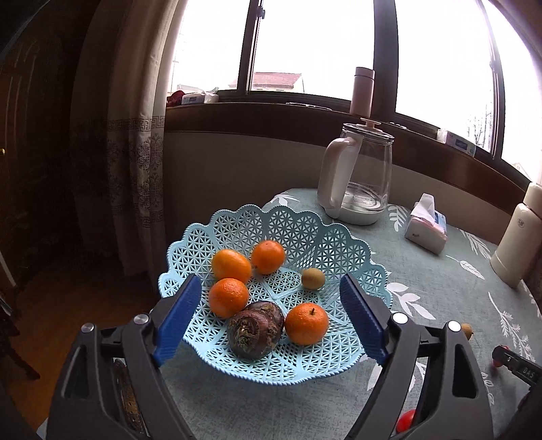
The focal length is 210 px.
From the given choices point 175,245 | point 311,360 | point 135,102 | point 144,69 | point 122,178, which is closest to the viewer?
point 311,360

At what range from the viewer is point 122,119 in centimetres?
65.5

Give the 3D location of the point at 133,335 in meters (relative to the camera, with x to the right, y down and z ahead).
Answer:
(-0.050, 0.042, 0.057)

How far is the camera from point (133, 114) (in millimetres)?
639

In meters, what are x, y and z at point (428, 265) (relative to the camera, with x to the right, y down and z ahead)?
(0.274, 0.075, 0.277)

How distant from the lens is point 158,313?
0.074 metres

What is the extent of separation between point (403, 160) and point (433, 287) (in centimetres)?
41.8

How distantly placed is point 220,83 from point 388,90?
0.674 metres

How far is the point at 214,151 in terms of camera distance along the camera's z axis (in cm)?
72.5

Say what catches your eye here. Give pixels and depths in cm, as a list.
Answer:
- pale blue lattice plastic basket (342,237): 24.7 cm
- small tan fruit (312,278): 22.1 cm

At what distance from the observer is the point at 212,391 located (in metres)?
0.118

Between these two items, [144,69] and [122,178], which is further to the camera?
[122,178]

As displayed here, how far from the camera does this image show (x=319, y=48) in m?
0.572

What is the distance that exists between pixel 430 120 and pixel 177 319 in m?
0.884

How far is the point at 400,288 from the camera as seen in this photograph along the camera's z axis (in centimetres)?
24.1

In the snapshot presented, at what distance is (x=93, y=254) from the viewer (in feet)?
3.596

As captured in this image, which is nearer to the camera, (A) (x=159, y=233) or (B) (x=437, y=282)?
(B) (x=437, y=282)

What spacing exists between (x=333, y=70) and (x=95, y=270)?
172.2 cm
